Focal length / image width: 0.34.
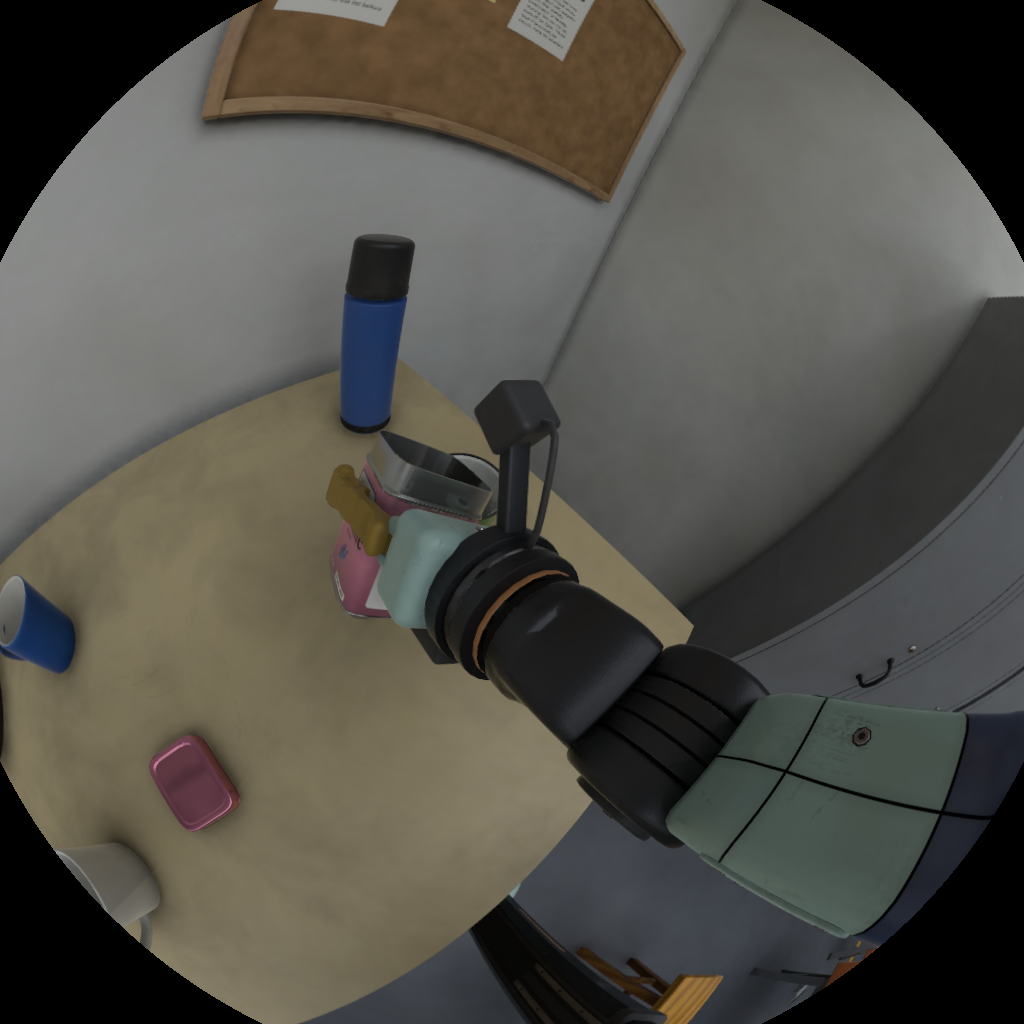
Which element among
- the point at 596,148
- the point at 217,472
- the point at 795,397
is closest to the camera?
the point at 217,472

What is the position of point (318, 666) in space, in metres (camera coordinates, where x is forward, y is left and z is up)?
(0.260, 0.178, -0.142)

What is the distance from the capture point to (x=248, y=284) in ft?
0.982

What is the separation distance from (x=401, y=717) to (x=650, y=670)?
25.7 cm

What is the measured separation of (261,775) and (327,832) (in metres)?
0.075

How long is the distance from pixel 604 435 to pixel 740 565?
0.679m

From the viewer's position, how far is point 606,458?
1211mm

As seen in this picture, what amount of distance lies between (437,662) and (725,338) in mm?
1029

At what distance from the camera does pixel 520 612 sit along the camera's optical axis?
0.369ft

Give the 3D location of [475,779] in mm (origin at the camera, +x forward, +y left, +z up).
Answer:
(243, 33, -241)

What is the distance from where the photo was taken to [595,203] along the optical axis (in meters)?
0.621

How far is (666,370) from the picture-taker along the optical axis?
35.90 inches

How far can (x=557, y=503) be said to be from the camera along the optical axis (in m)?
0.483

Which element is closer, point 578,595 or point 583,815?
point 578,595

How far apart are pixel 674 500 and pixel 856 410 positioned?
690mm

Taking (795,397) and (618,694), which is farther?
(795,397)

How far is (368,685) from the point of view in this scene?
0.876 ft

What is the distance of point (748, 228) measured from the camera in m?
0.526

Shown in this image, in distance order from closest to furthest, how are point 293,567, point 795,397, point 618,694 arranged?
point 618,694 < point 293,567 < point 795,397

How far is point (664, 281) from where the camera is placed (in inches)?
30.32

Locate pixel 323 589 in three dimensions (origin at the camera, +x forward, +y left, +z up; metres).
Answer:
(0.305, 0.191, -0.078)

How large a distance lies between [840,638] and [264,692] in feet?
3.135

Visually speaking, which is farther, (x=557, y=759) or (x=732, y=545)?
(x=732, y=545)
